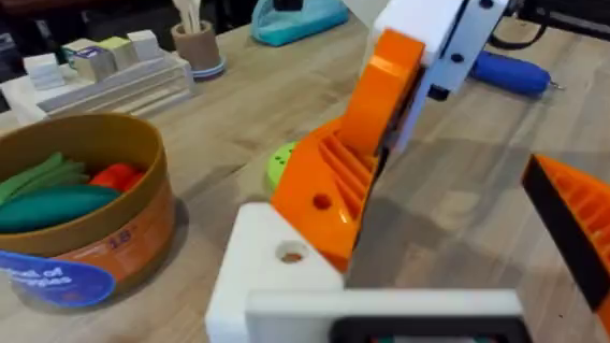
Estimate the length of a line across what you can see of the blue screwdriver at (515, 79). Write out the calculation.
Actual size ≈ 4.7 cm
Edge pixels: (512, 92), (521, 60)
Apparent size = √((521 − 512)² + (92 − 60)²) = 33 px
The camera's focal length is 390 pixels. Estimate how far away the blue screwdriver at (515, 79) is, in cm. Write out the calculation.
Distance = focal length × actual size / apparent size = 390 × 4.7 / 33 = 55.5 cm
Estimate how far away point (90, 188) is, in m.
0.265
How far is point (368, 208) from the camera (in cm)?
39.4
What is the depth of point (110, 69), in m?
0.481
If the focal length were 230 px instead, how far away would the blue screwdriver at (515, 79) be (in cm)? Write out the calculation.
Distance = focal length × actual size / apparent size = 230 × 4.7 / 33 = 32.8 cm
